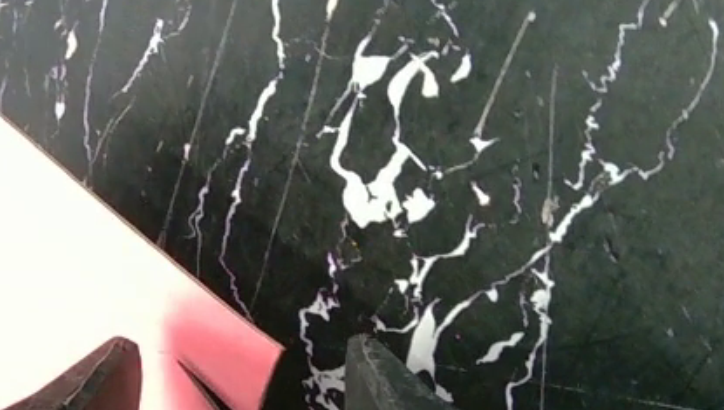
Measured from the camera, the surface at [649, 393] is 0.14 m away.
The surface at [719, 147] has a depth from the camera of 0.14 m.
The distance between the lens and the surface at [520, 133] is 0.16 m.
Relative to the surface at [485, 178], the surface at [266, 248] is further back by 0.04 m.
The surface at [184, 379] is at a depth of 0.15 m.
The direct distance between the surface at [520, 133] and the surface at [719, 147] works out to 0.04 m.
